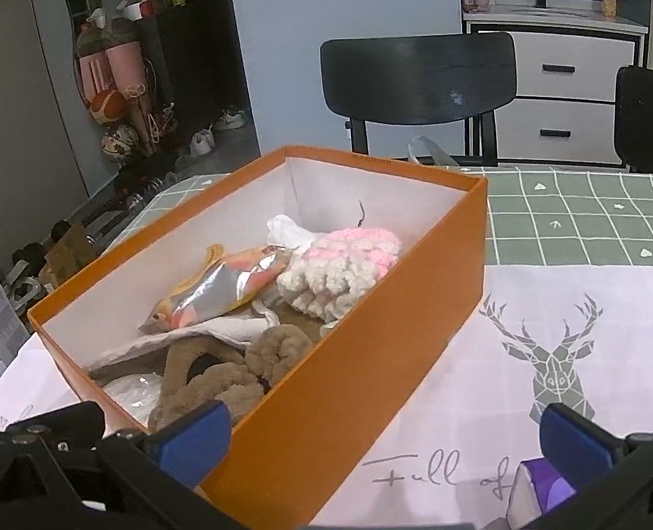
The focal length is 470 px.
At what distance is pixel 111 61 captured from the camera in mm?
2475

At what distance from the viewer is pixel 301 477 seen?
9.40 inches

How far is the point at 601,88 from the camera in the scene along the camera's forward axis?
1652mm

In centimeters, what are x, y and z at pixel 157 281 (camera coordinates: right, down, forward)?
(-14.1, 1.2, 38.5)

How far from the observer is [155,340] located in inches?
11.99

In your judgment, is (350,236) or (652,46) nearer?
(350,236)

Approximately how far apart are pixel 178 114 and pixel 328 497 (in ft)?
9.61

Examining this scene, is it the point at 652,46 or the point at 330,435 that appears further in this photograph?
the point at 652,46

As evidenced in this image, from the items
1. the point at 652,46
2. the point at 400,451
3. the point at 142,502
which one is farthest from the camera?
the point at 652,46

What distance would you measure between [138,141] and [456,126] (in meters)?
1.82

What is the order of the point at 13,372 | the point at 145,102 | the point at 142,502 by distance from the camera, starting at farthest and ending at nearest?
the point at 145,102 > the point at 13,372 > the point at 142,502

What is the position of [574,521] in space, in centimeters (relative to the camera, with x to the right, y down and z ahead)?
(3.5, 3.7, 5.6)

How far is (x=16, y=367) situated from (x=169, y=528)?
49.2 centimetres

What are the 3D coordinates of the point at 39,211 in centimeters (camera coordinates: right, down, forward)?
(-149.1, -29.1, 216.5)

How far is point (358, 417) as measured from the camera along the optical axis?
27.2cm

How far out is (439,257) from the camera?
0.31 meters

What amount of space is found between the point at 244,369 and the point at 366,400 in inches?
3.11

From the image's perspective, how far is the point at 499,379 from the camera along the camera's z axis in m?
0.33

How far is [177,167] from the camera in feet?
9.17

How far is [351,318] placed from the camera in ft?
0.78

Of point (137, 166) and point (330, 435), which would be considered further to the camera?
point (137, 166)

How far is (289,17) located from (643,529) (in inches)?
79.07

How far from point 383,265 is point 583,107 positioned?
1.83m
